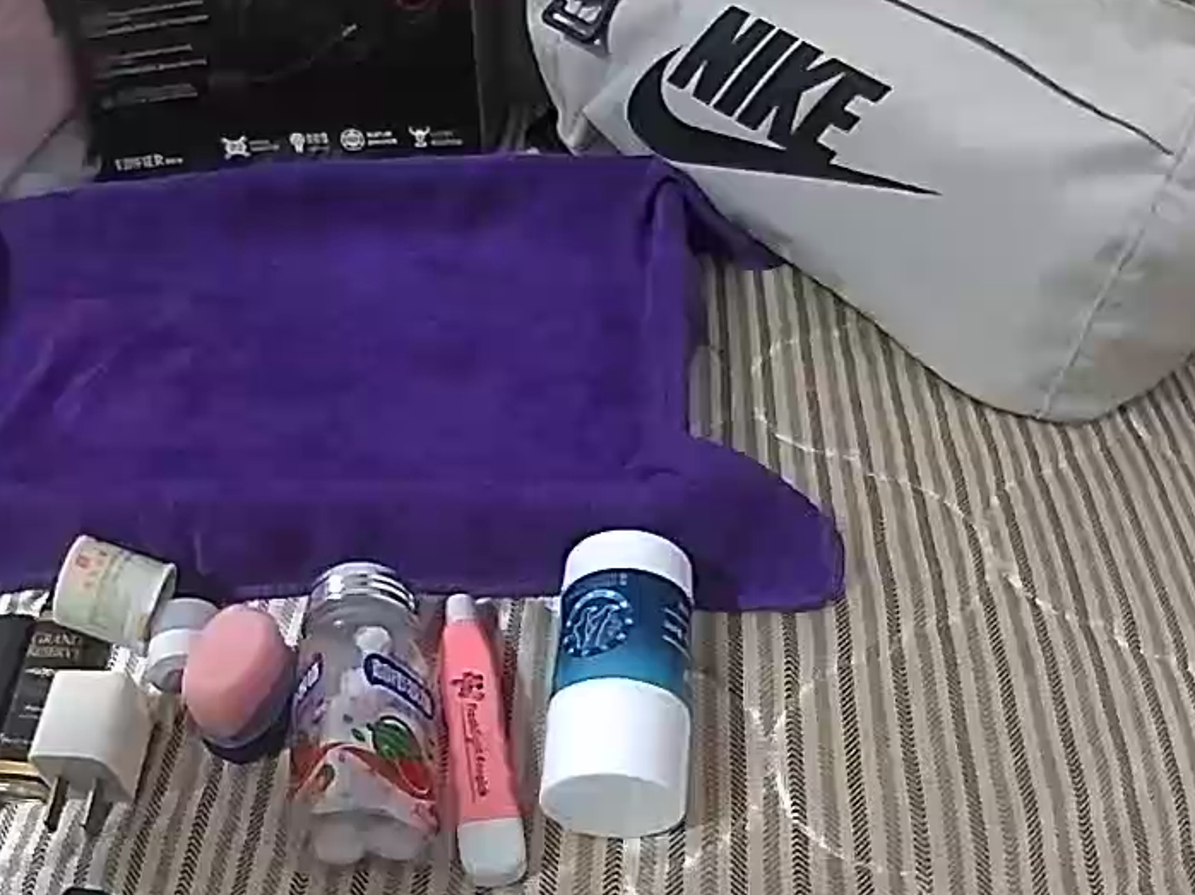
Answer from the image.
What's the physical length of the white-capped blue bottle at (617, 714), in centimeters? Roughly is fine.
Around 8 cm.
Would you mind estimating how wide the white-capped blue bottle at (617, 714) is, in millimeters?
Around 32 mm.
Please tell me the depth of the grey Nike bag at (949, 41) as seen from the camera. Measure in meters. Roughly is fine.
Around 0.30 m.
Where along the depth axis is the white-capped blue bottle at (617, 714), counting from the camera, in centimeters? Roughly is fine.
Around 25 cm.
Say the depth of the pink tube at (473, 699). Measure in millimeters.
Around 278 mm.
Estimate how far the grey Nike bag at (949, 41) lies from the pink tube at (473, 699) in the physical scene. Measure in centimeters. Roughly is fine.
Around 26 cm.
